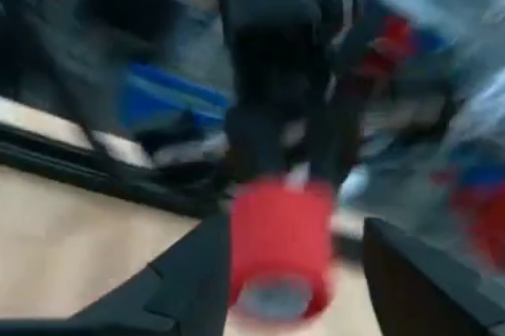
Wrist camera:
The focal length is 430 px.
gripper approach offset of the roll at (278,250) - 2.0 inches
Vertical direction from the tool axis to the roll at (278,250) in wrist view - Down
